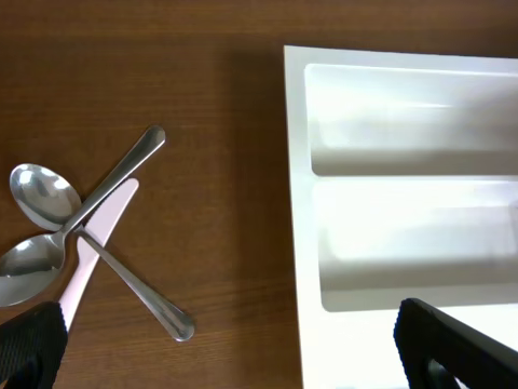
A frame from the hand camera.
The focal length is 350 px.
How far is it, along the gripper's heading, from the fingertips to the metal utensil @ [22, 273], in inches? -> 5.5 inches along the approach axis.
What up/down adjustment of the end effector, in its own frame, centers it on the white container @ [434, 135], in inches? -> It's 1.1 inches down.
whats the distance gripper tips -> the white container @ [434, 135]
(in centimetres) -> About 33.6 centimetres.
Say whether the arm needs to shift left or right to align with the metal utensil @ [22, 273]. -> That's left.
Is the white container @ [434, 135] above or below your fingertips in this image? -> The white container @ [434, 135] appears above the fingertips in the image.
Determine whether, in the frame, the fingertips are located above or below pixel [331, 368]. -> The fingertips appear above pixel [331, 368] in the frame.
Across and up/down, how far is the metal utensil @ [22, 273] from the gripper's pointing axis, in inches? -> Move the gripper 6.3 inches left and 3.8 inches down.
